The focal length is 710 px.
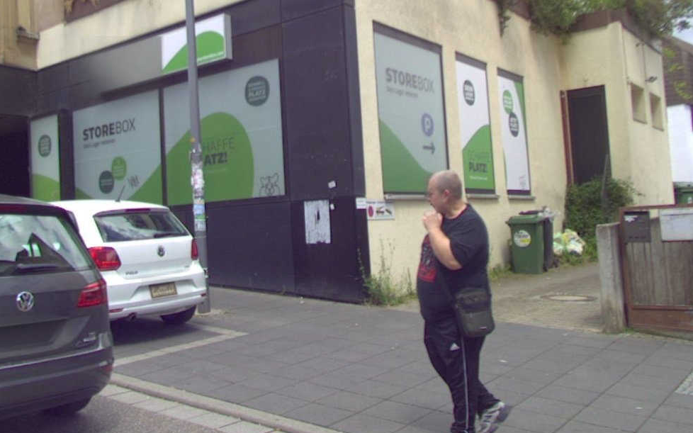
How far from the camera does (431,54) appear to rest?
40.1 feet

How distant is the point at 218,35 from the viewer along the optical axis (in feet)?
36.1

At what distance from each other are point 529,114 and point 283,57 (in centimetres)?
734

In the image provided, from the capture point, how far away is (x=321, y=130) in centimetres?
1009

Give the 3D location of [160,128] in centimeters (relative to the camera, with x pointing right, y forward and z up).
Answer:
(-324, 1197, 147)

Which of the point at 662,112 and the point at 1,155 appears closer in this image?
the point at 1,155

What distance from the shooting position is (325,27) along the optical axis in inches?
396

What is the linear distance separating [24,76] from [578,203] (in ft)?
42.3

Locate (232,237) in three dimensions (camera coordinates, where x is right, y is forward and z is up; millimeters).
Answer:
(-1831, 11166, -320)

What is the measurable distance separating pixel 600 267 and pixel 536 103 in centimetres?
409

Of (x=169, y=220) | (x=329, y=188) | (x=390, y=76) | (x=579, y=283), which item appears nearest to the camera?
(x=169, y=220)

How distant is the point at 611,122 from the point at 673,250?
340 inches

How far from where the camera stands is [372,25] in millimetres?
10498

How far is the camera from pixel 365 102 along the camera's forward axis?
10.2 metres

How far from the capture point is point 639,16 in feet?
62.1

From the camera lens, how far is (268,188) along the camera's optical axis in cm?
1066

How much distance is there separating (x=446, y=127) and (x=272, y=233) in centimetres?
375

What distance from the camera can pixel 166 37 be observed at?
1165 cm

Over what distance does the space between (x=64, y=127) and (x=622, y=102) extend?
1268 centimetres

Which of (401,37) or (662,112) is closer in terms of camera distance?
(401,37)

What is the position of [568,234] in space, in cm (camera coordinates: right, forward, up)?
(481, 1643, -35)

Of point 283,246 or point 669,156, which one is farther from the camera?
point 669,156

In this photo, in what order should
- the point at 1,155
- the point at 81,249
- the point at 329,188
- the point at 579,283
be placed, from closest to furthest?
the point at 81,249
the point at 329,188
the point at 579,283
the point at 1,155
